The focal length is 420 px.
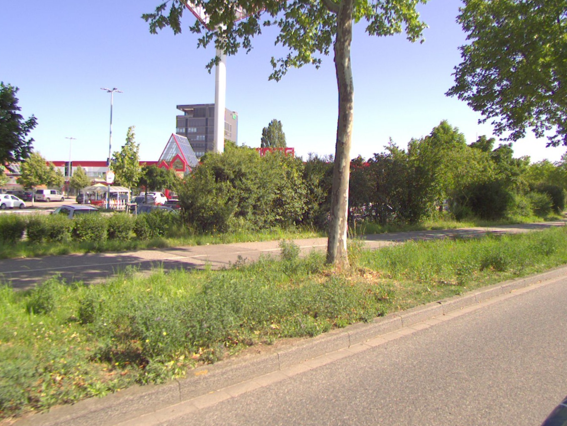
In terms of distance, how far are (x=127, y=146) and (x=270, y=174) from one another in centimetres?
858

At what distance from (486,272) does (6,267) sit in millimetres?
8949

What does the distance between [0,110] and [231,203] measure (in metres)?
6.97

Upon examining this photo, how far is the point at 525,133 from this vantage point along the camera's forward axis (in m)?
19.1

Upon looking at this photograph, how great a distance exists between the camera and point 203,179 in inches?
554

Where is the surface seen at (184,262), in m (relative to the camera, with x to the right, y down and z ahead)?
(-2.15, 1.02, 8.90)

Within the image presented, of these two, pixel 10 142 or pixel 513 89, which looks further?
pixel 513 89

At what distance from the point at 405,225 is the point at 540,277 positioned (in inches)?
573

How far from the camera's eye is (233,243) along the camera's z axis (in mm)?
12744

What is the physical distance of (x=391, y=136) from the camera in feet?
82.2

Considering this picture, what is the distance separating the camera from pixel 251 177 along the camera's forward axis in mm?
14566

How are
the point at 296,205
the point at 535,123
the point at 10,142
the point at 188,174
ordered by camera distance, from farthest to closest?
the point at 535,123 > the point at 296,205 > the point at 188,174 > the point at 10,142

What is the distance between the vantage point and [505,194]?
107 feet

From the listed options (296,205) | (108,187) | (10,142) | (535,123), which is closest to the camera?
(10,142)

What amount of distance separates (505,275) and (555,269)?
2.07m

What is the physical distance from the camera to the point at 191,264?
28.4 feet

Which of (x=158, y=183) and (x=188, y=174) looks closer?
(x=188, y=174)

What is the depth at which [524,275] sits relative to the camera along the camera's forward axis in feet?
26.4

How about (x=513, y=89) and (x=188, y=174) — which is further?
(x=513, y=89)

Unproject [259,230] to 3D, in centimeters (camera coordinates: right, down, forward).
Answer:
(-90, 61, 1541)

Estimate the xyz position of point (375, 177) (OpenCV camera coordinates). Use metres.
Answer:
(4.75, -1.81, 22.39)

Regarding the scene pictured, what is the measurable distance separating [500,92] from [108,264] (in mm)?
17945

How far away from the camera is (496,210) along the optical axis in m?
32.4
